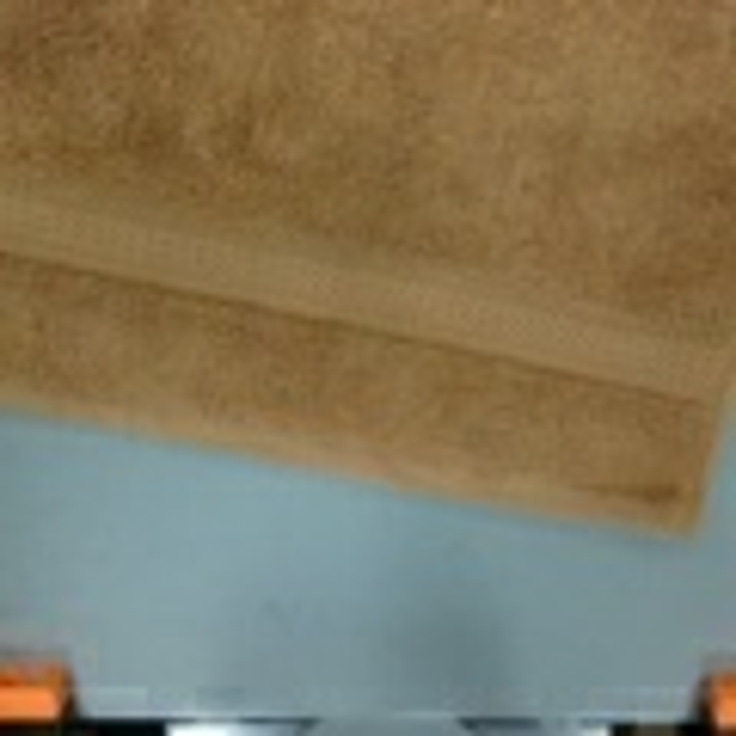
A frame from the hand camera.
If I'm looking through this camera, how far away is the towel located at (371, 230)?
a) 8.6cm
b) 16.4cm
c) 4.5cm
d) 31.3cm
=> d) 31.3cm
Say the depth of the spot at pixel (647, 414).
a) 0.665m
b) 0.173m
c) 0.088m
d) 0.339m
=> d) 0.339m
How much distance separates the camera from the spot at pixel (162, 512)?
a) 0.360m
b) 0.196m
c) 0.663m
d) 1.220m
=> a) 0.360m
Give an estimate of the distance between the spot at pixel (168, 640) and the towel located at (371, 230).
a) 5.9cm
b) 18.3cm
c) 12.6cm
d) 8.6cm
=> b) 18.3cm
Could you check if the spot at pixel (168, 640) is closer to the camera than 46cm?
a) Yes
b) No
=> a) Yes
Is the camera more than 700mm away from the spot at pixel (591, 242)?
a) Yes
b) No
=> b) No
